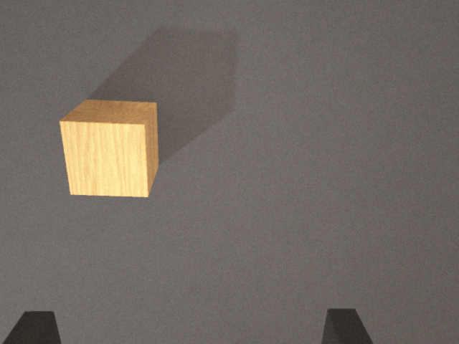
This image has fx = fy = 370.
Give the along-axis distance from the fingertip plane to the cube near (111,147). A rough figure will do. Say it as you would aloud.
Eleven centimetres

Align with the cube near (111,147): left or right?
Left

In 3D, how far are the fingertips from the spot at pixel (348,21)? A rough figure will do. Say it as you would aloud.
Nineteen centimetres

